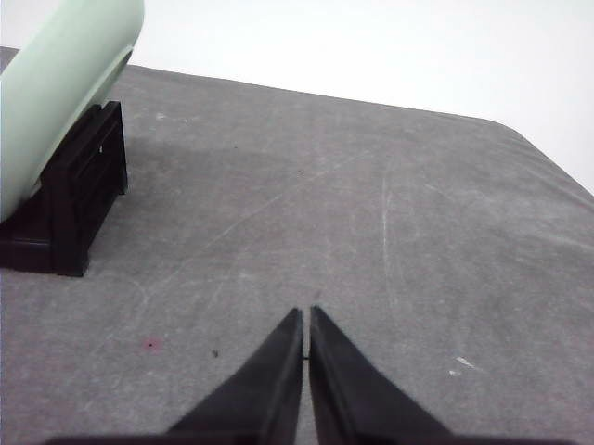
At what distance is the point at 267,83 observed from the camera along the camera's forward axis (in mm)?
680

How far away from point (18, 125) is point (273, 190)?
24.1 cm

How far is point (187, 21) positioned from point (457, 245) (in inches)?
20.14

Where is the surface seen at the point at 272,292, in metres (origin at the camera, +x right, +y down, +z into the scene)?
(-0.023, 0.050, 0.294)

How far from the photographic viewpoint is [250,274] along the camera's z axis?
0.305 m

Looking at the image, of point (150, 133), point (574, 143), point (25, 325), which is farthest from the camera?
point (574, 143)

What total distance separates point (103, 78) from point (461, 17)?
0.573 m

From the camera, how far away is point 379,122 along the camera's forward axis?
0.633 metres

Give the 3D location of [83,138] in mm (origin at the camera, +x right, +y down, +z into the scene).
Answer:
(-139, -52, 266)

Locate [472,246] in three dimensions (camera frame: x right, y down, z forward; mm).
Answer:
(155, 23, 388)

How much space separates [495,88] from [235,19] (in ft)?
1.389

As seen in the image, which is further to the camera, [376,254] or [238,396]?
[376,254]

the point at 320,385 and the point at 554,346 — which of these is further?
the point at 554,346

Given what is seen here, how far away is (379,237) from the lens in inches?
14.67

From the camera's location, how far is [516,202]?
481 mm

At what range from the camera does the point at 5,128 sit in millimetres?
190

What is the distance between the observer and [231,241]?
0.335 m

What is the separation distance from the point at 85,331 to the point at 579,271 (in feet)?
1.318

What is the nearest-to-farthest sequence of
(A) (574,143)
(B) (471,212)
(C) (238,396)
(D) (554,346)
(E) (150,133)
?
(C) (238,396) → (D) (554,346) → (B) (471,212) → (E) (150,133) → (A) (574,143)

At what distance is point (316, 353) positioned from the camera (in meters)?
0.097

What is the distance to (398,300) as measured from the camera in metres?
0.308

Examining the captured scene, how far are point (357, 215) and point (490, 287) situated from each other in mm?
130

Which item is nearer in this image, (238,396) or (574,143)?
(238,396)
